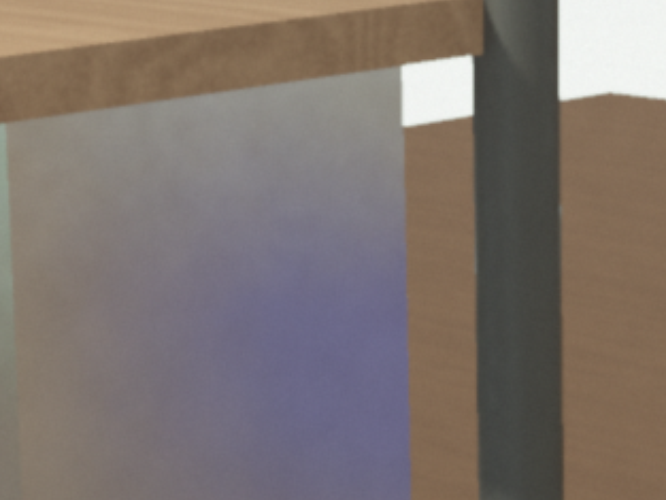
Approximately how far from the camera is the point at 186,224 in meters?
2.264

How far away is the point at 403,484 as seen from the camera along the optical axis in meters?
2.435

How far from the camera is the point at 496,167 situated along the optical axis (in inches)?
27.37

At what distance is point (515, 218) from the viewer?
69.6cm
